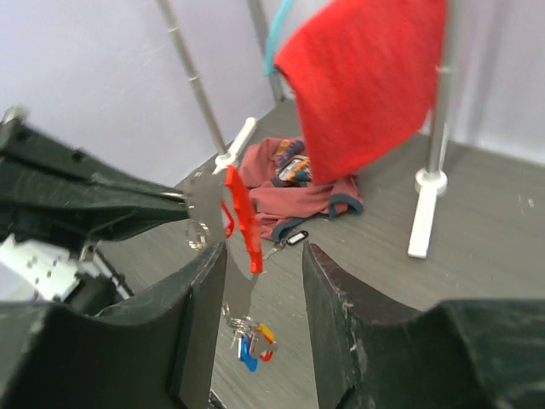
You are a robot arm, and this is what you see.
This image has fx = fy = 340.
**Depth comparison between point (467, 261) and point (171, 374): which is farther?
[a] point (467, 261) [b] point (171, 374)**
[a] point (467, 261)

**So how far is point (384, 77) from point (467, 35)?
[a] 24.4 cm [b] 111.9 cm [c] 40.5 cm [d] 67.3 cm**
[a] 24.4 cm

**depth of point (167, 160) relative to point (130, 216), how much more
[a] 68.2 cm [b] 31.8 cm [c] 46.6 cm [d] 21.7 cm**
[a] 68.2 cm

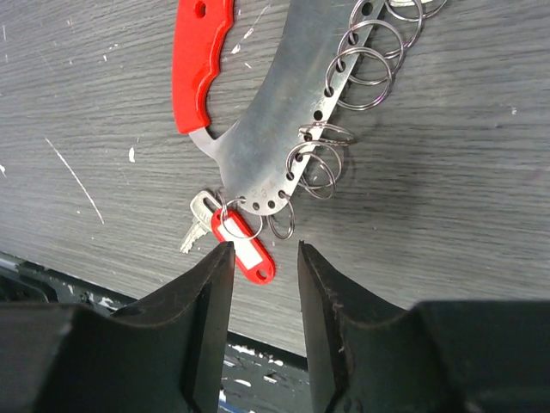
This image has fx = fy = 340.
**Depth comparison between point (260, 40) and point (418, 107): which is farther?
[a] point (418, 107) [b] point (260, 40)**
[b] point (260, 40)

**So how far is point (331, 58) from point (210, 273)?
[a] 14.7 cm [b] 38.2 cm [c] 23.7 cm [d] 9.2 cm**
[d] 9.2 cm

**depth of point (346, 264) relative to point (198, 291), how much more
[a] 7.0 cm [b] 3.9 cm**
[a] 7.0 cm

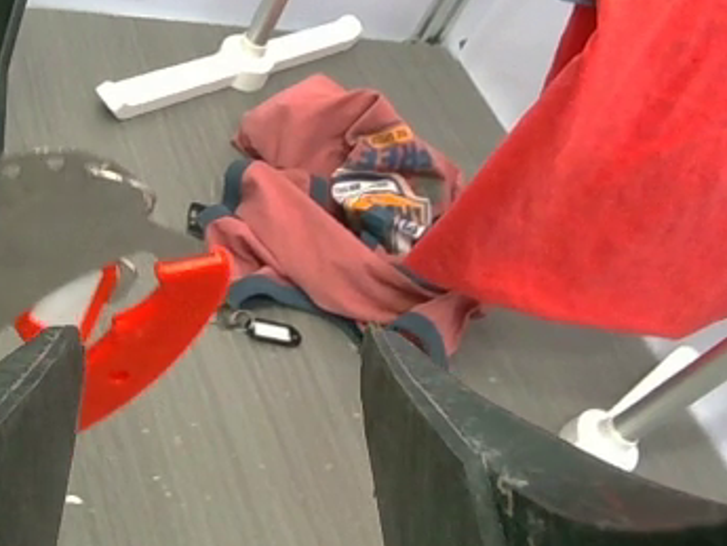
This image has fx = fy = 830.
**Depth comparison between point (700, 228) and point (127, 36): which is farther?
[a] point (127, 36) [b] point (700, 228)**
[a] point (127, 36)

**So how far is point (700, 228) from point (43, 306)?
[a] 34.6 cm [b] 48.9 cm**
[b] 48.9 cm

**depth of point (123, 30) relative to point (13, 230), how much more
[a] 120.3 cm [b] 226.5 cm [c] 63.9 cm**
[c] 63.9 cm

